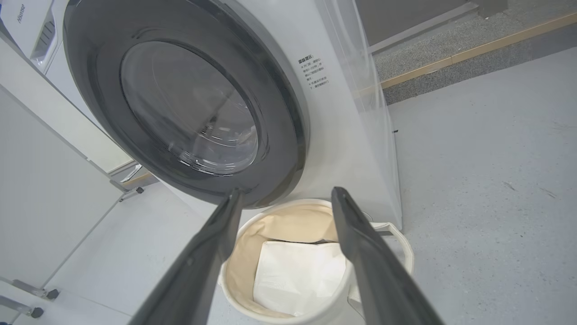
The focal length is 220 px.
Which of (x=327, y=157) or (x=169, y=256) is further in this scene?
(x=169, y=256)

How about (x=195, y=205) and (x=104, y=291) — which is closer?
(x=195, y=205)

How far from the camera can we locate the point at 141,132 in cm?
52.6

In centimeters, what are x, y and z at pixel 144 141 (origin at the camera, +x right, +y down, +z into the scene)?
(-34.5, -4.9, 54.0)

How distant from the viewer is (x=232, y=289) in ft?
1.517

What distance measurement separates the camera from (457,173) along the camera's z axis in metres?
0.597

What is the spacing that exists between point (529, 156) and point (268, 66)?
27.03 inches

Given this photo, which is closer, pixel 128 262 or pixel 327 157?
pixel 327 157

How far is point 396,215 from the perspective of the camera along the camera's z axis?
0.491 metres

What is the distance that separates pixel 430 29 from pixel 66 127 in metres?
2.634

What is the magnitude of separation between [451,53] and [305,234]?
85.9 cm

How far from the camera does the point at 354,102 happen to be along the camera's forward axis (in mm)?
338

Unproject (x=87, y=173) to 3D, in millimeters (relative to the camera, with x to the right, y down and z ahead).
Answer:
(-1692, 94, 1859)

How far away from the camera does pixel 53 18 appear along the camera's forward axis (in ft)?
1.239

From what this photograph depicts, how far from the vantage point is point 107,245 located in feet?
4.891

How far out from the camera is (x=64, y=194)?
1.673 m

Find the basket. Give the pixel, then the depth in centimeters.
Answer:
(243, 257), 53.6 centimeters

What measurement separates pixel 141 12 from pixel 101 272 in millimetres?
1541
